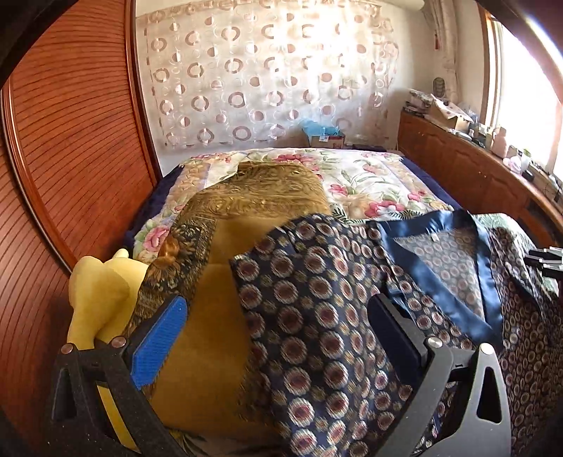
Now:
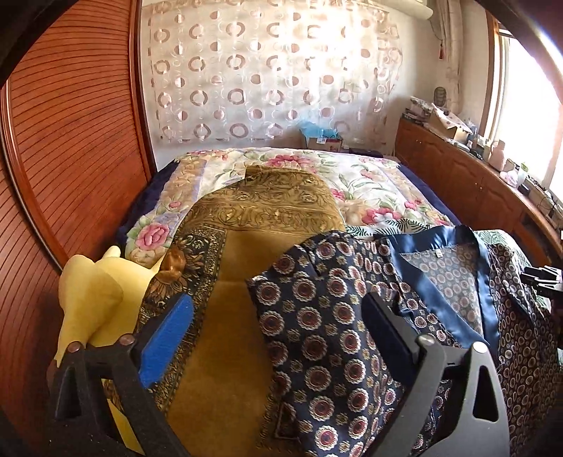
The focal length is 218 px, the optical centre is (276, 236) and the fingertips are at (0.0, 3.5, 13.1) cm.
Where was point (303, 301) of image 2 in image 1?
[280, 277]
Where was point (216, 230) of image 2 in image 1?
[207, 219]
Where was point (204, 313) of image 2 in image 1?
[194, 292]
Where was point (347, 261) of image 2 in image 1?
[327, 240]
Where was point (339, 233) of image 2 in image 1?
[320, 216]
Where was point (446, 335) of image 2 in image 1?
[443, 318]
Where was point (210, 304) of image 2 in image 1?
[199, 284]
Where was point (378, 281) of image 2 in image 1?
[368, 263]
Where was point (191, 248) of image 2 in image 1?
[184, 236]
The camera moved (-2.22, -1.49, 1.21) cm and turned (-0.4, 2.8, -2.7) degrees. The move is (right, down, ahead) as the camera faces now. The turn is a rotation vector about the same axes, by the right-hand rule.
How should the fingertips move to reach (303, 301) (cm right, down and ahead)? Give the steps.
In image 1: (280, 277)
Lens distortion: small
Corrected for the turn = (280, 277) rotated by (0.4, -2.8, 2.7) degrees = (267, 275)
Parallax in x = 267 - 303 = -36 px
Pixels from centre = 267 - 276 = -9 px
Depth = (focal length * move right - pixels from centre * move ahead) / parallax = (218 * (-2.22) - (-9) * 1.21) / (-36) = (-483.96 - (-10.89)) / (-36) = -473.07 / (-36) = 13.1 cm
Right of the camera = (x - centre x) * depth / focal length = (303 - 276) * 13.1 / 218 = 1.6 cm
Down from the camera = (y - centre y) * depth / focal length = (301 - 236) * 13.1 / 218 = 3.9 cm
From the fingertips = (right, down, depth) - fingertips = (1.6, 3.9, 13.1) - (0.0, 3.5, 13.1) = (1.6, 0.4, 0.0) cm
Between the fingers? yes
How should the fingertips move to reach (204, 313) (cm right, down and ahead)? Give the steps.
In image 1: (194, 292)
Lens distortion: small
Corrected for the turn = (194, 292) rotated by (0.4, -2.8, 2.7) degrees = (179, 287)
Parallax in y = 287 - 313 = -26 px
Pixels from centre = 287 - 236 = 51 px
Depth = (focal length * move down - pixels from centre * move ahead) / parallax = (218 * (-1.49) - 51 * 1.21) / (-26) = (-324.82 - 61.71) / (-26) = -386.53 / (-26) = 14.9 cm
Right of the camera ~ -5.4 cm
Down from the camera ~ 5.7 cm
From the fingertips = (right, down, depth) - fingertips = (-5.4, 5.7, 14.9) - (0.0, 3.5, 13.1) = (-5.4, 2.2, 1.8) cm
Between the fingers? no
